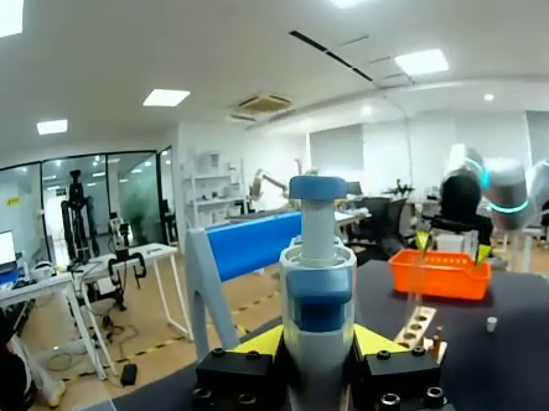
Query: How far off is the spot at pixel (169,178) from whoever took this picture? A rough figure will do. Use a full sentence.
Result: From the viewpoint of this photo, the spot at pixel (169,178) is 5.9 m away.
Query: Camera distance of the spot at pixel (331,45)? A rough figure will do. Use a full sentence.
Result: The depth of the spot at pixel (331,45) is 2.4 m.
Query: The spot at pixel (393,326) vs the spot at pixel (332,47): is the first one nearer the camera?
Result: yes
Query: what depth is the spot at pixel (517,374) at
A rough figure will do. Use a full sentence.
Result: Judging by eye, the spot at pixel (517,374) is 0.2 m from the camera.
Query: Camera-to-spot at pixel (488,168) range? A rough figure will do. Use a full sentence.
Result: The distance from the camera to the spot at pixel (488,168) is 0.4 m.
